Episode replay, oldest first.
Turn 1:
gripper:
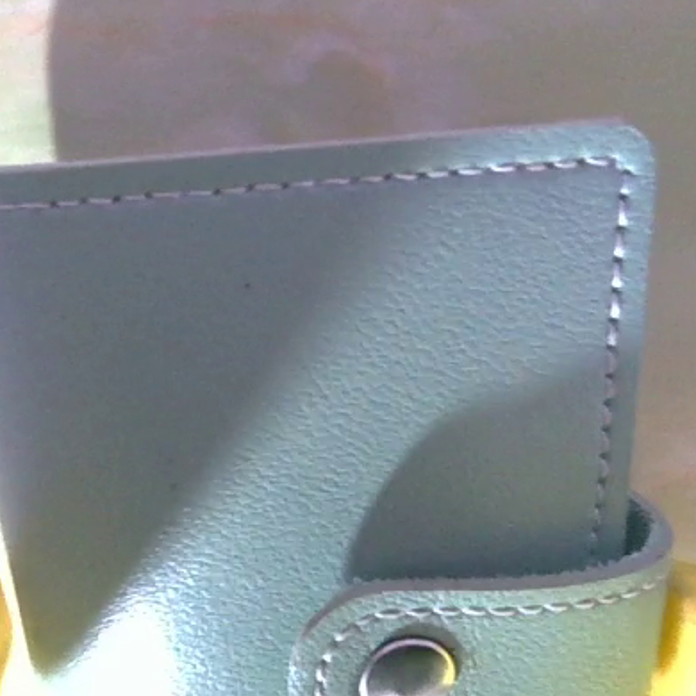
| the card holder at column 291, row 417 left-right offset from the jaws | Left 2 millimetres |
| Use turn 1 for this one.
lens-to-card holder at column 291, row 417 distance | 70 millimetres |
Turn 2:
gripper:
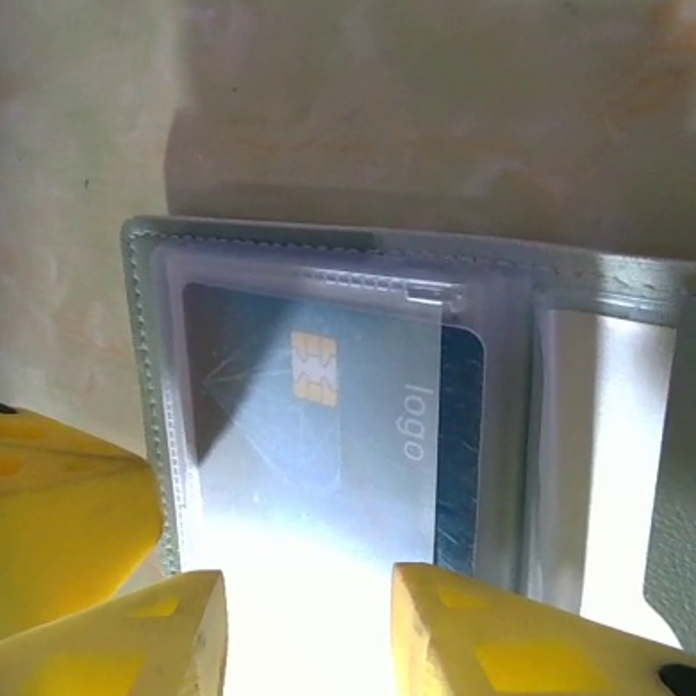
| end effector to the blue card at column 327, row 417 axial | 26 millimetres |
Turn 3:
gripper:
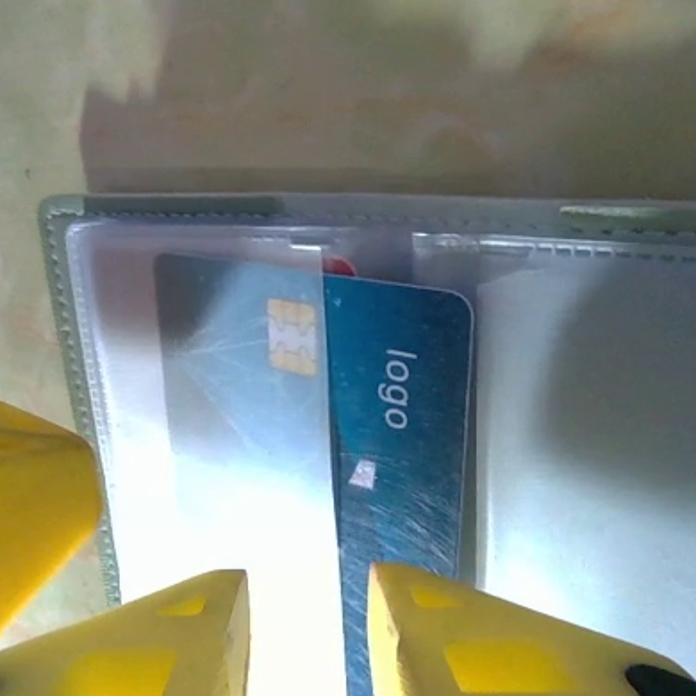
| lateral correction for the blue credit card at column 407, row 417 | Right |
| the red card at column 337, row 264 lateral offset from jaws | Right 4 millimetres |
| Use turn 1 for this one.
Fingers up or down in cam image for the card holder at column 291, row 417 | Up |
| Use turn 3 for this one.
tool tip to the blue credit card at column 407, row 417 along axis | 12 millimetres |
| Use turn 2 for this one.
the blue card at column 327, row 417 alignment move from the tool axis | Right 3 millimetres, then up 13 millimetres |
